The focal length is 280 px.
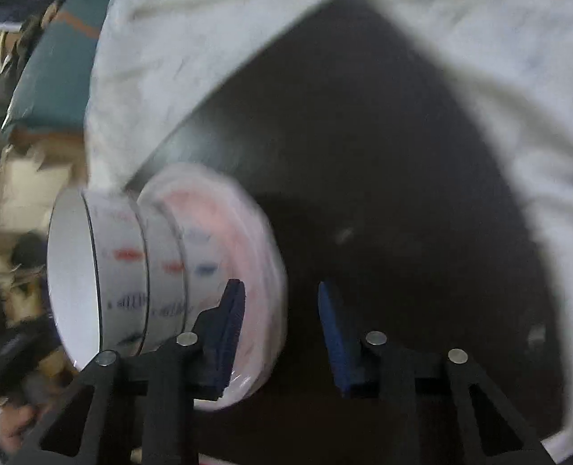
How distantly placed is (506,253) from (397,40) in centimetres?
15.8

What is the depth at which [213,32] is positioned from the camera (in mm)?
259

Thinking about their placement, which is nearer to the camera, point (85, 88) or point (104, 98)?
point (104, 98)

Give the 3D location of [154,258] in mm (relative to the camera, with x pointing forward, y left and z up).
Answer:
(132, 68, -14)

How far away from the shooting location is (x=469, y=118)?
0.129 m

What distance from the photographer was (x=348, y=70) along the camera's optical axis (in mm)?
172

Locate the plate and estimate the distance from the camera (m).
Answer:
[257, 272], 0.164 m

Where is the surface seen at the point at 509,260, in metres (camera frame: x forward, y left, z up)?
(0.117, -0.125, -0.018)

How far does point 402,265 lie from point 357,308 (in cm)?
4.0

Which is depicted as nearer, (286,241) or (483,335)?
(483,335)

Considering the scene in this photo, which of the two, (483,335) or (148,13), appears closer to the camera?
(483,335)

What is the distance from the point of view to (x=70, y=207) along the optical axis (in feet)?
0.412

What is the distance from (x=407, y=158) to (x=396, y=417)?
0.142 meters

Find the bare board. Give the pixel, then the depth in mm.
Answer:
(405, 187), 152 mm

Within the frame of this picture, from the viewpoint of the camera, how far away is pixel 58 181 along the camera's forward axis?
1903 mm

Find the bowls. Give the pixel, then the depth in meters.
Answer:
[122,272], 0.110 meters

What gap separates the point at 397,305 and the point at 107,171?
45.9 centimetres

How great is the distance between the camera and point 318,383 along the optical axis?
0.181 metres

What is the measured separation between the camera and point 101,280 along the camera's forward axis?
9.9 centimetres

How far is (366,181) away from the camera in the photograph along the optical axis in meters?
0.166
